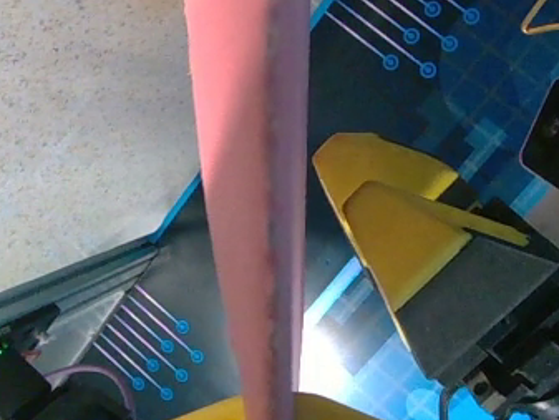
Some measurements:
(1) Give the depth of the surface at (233, 206) relative to the camera. In mm, please.
Solution: 64
(2) Say the depth of the surface at (347, 356). In mm, please.
Solution: 802
(3) I want to know how far the surface at (505, 87) is from the camera. In mm, please.
Solution: 714
